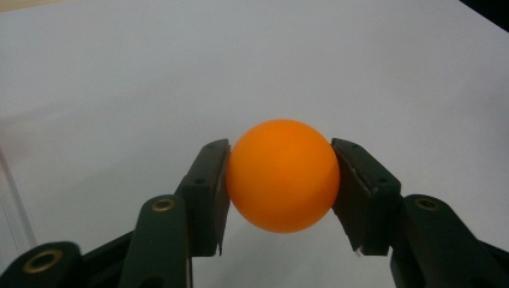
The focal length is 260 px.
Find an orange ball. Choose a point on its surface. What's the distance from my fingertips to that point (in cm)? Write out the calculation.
Where the fingertips would meet: at (276, 161), depth ≈ 11.4 cm
Orange ball: at (283, 167), depth ≈ 6.8 cm
Ahead = object depth - fingertip depth = 6.8 - 11.4 = -4.6 cm
Right of the fingertips ≈ -0.2 cm
Down from the fingertips ≈ -0.1 cm
Distance = √(ahead² + right² + down²) = √((-4.6)² + (-0.2)² + (-0.1)²) = 4.6 cm
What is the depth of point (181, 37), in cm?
24.5
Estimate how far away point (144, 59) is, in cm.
22.3
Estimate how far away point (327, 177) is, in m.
0.07
